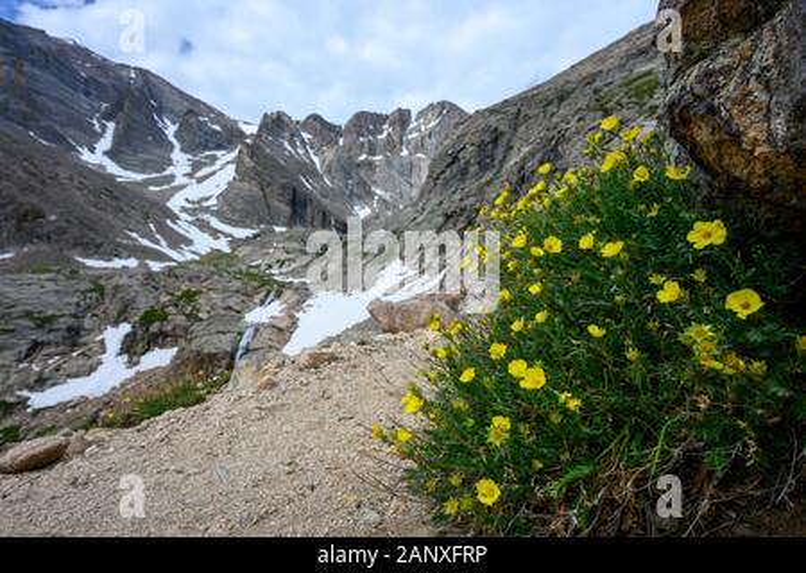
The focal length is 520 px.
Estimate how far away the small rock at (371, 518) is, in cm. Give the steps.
Endpoints: (357, 518), (382, 518)
Actual span: about 16.3 cm
Span in the image = 382 - 357 = 25 px
Distance from the camera = focal length * actual span / span in the image = 520 * 16.3 / 25 = 339.0 cm
